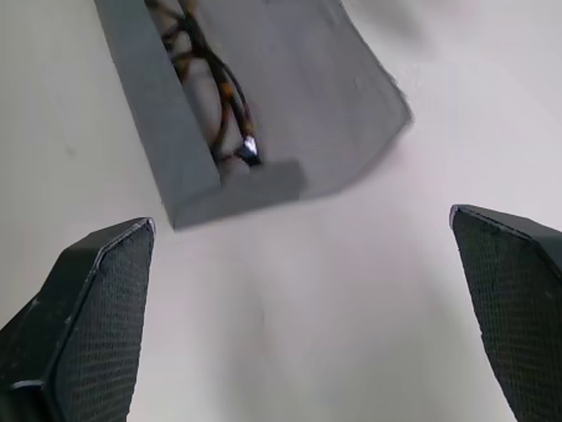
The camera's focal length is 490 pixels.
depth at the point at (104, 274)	72 millimeters.
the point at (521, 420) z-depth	80 millimeters.
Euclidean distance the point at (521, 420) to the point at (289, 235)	135 millimeters.
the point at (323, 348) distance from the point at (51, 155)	132 millimeters.
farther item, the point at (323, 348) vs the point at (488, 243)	The point at (323, 348).
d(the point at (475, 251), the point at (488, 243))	5 millimeters.
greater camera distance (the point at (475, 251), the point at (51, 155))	The point at (51, 155).
